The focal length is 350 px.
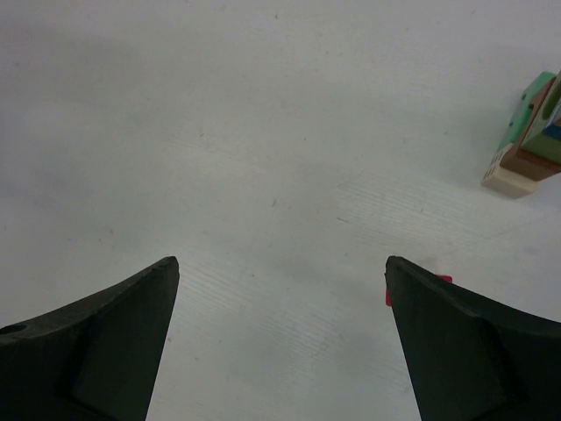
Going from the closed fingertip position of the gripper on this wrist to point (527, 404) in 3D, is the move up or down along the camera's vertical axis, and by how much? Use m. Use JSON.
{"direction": "down", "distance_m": 0.019}

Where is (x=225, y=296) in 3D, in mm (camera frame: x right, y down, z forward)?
(-56, 73, 310)

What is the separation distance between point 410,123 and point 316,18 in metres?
0.14

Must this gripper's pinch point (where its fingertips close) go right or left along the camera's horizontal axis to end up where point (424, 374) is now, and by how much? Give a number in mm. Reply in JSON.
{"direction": "right", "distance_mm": 46}

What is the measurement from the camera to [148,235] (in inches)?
13.13

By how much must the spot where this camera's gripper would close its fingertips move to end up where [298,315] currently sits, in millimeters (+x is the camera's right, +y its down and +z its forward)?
(11, 67, 146)

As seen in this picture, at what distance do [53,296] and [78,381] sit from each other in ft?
1.09

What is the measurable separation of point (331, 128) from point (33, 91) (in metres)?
0.34

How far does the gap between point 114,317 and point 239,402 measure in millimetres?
243

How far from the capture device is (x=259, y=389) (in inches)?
11.57

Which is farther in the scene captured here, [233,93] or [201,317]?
[233,93]

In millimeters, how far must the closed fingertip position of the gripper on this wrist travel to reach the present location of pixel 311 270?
153

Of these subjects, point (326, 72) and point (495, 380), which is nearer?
point (495, 380)

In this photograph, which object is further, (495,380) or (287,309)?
(287,309)

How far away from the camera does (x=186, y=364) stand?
310 mm

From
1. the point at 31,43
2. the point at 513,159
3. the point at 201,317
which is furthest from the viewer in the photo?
the point at 31,43

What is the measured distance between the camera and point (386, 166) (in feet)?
0.97

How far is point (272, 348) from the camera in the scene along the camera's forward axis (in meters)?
0.30

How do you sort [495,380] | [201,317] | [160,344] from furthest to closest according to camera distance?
[201,317] > [160,344] > [495,380]

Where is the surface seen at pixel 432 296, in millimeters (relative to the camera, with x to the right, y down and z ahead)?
(44, 24, 103)

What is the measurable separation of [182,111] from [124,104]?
6.9cm

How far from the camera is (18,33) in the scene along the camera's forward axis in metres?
0.40

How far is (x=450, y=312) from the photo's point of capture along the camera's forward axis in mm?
92

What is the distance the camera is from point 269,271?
305mm

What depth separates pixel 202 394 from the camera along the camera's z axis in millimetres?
303

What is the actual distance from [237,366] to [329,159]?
0.20 meters

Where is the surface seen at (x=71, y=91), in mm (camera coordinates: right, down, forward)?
(-237, -136, 374)
